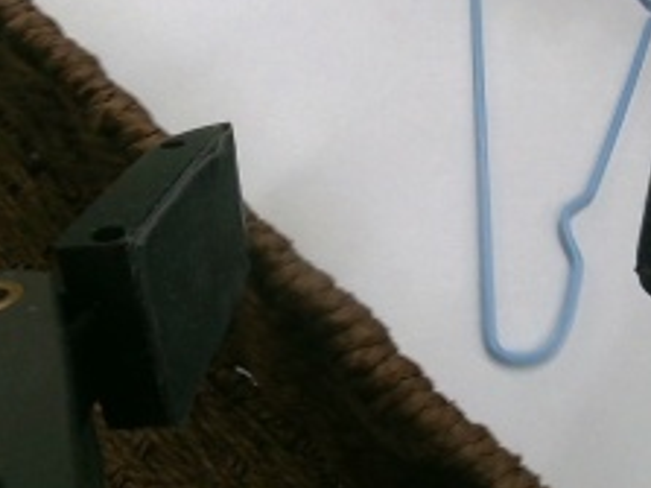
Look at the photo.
How long would a straight line from the point at (401, 439) to the point at (278, 56) be? [m] roughly 0.212 m
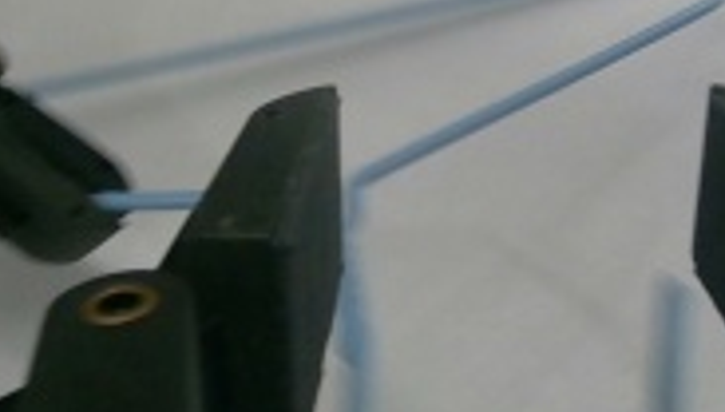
How long would a straight line from the point at (576, 136) to the point at (556, 93) be? [m] roughly 0.017 m
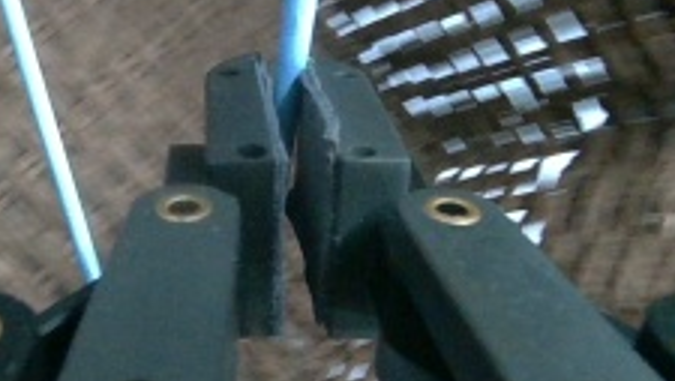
How long would a straight line from the point at (46, 256) to the point at (553, 112) be? [m] roughly 0.159 m
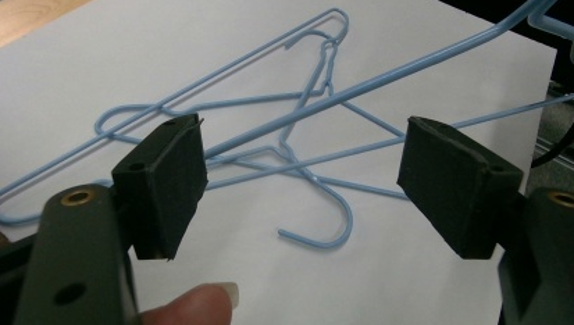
How long would a straight line from the point at (28, 170) to the point at (413, 302) be? [m] roughly 0.313 m
